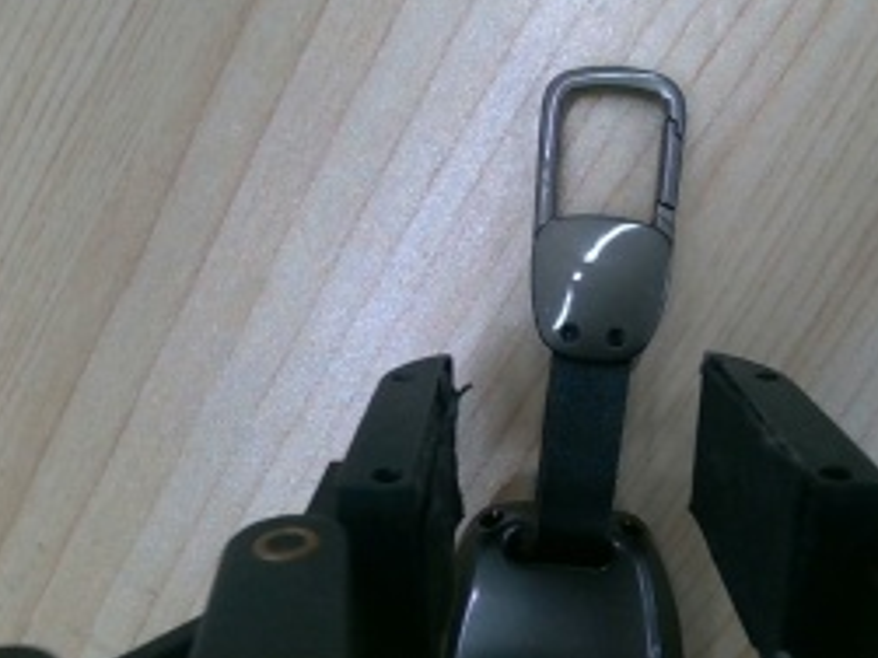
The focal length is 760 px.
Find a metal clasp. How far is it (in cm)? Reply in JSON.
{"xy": [599, 257], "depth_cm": 10.9}
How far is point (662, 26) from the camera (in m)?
0.11
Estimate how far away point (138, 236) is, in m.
0.13
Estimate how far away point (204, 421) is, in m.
0.13
